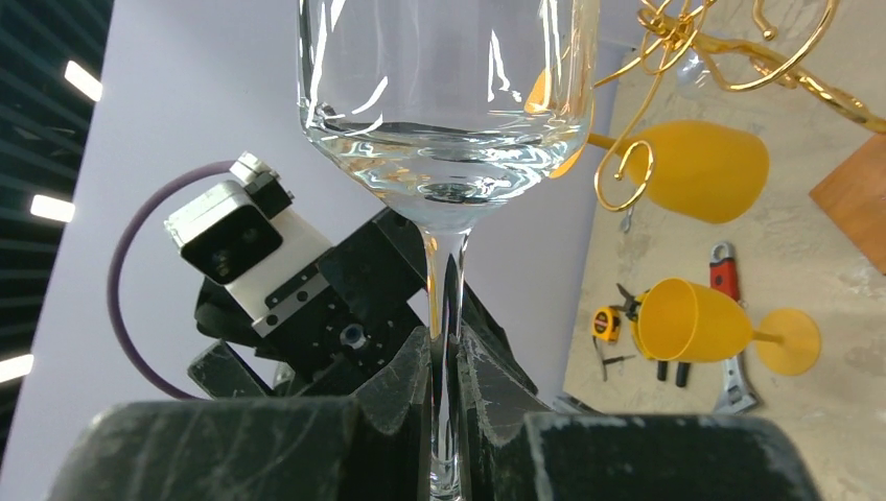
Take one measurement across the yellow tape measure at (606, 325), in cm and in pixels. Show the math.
Physical span ≈ 6.2 cm
Edges: (605, 341), (608, 306)
Span in the image = √((608 - 605)² + (341 - 306)²) = 35 px
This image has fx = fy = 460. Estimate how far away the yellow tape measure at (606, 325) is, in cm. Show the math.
Distance = focal length × physical span / span in the image = 460 × 6.2 / 35 = 81.5 cm
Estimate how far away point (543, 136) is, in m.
0.099
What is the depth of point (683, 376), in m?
0.628
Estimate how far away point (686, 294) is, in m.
0.468
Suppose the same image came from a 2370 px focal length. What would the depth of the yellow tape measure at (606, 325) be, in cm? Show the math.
Distance = focal length × physical span / span in the image = 2370 × 6.2 / 35 = 419.8 cm
